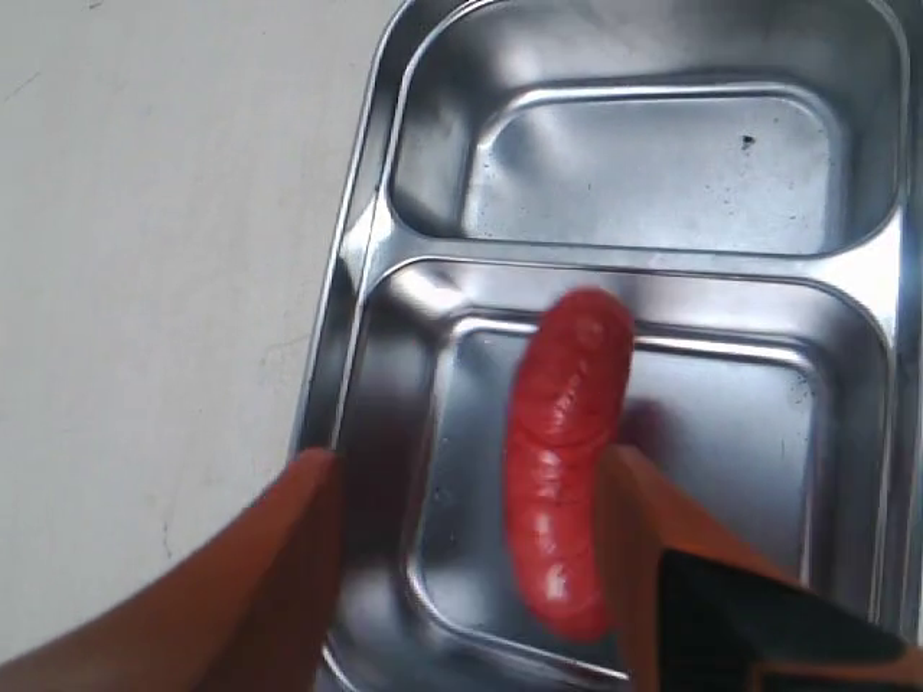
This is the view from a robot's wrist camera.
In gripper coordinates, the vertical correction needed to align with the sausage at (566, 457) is 0.022 m down.
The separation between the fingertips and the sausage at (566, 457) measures 0.059 m.
